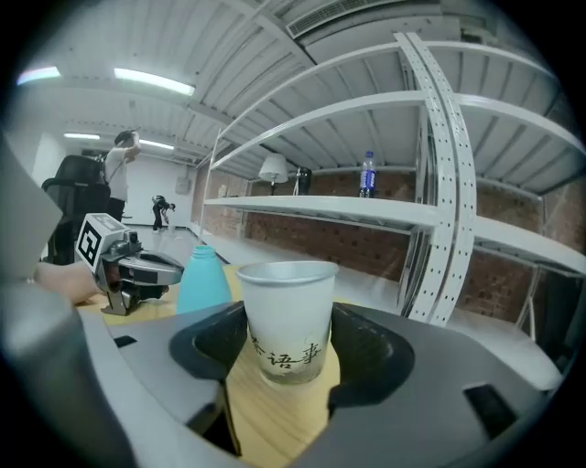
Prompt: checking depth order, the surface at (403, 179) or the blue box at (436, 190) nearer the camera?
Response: I can't see the blue box here.

